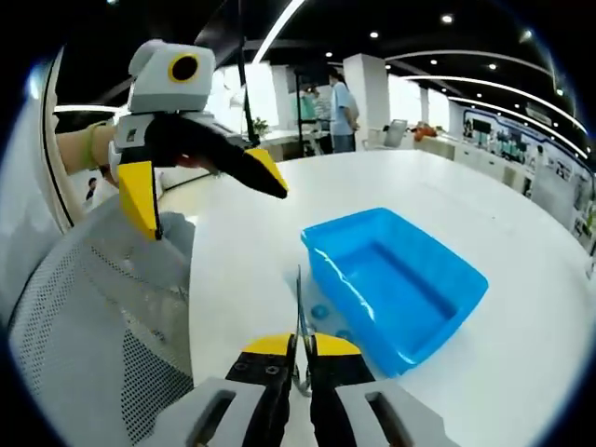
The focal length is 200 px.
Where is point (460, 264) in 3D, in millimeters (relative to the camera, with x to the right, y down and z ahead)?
(154, 25, 142)

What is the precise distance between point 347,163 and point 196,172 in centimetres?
406.1

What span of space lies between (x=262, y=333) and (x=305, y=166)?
59.2 cm

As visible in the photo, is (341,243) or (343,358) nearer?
(343,358)

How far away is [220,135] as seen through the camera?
0.135 meters

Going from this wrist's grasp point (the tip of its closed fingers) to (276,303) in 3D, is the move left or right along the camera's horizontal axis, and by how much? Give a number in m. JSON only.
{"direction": "left", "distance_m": 0.030}

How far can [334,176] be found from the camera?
52.8 centimetres

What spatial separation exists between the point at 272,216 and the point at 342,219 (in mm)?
167

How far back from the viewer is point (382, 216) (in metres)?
0.237

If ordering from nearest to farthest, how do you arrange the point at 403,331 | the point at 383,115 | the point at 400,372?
the point at 400,372
the point at 403,331
the point at 383,115

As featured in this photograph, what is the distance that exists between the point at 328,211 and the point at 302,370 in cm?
27.3

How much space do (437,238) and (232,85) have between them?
4549 millimetres

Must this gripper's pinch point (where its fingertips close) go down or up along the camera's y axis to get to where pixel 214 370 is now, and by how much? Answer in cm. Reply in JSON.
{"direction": "down", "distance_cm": 5.7}

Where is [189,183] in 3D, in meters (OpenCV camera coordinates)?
(-2.345, -1.132, 3.558)

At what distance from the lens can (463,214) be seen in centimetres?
31.3

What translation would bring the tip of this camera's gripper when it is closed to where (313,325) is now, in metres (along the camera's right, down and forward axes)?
(0.008, 0.021, 0.047)

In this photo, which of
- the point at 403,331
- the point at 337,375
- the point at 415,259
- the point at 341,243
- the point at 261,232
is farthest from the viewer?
the point at 261,232

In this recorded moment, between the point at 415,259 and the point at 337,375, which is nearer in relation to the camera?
the point at 337,375

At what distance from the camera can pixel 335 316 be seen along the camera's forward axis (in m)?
0.178

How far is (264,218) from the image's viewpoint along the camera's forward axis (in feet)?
1.168

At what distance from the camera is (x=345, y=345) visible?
0.289ft

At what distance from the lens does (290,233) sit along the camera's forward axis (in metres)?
0.307

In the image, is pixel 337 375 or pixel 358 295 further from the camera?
pixel 358 295

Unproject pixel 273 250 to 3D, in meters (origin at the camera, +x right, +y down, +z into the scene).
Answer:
(-0.039, 0.017, 0.274)

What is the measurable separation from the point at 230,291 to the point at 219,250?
0.091 meters

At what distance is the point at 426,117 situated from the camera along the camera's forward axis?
417.7 cm

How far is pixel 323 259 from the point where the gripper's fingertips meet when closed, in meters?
0.069
